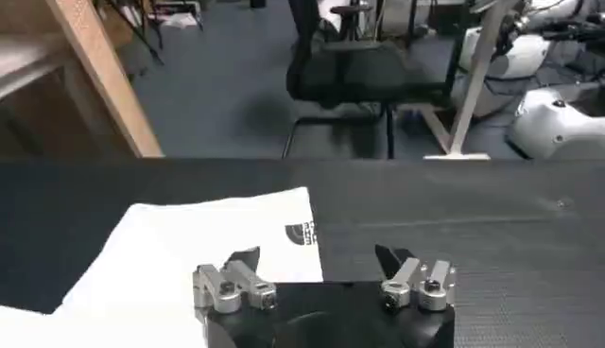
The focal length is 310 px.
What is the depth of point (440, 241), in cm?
26.3
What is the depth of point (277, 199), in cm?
31.4
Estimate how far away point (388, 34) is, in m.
2.964
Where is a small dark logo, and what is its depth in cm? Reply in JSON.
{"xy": [299, 232], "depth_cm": 28.0}
